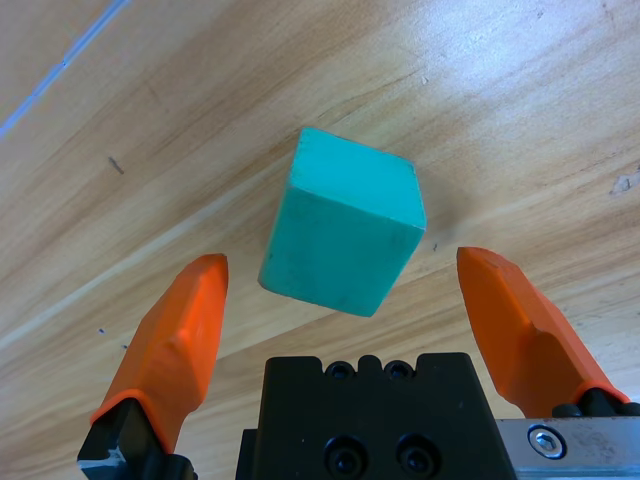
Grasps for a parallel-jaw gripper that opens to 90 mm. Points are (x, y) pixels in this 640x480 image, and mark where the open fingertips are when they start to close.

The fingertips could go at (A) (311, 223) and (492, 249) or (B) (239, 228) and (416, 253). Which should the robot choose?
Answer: B

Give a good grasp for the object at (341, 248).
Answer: [[242, 166], [427, 240]]

